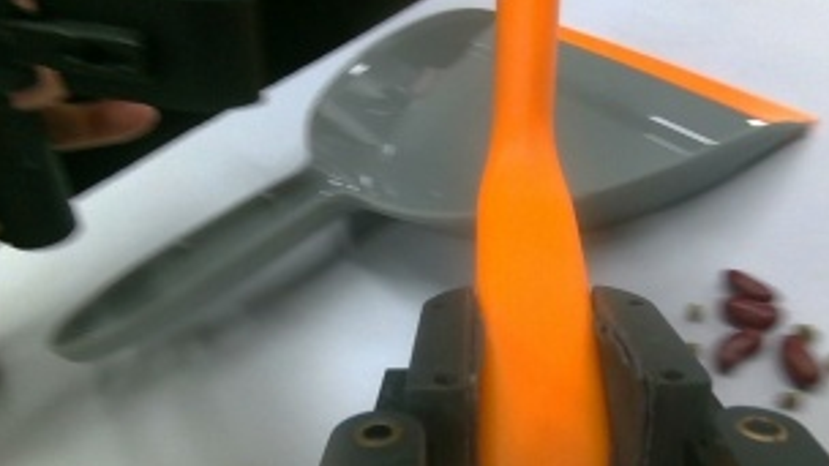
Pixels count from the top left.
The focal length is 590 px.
Please estimate the real-world length of the handle near 216,257, taking its longest visible dimension. Use centimeters. Number only. 9.9
Camera-to-handle near 216,257 range? Use centimeters. Number only. 19.8
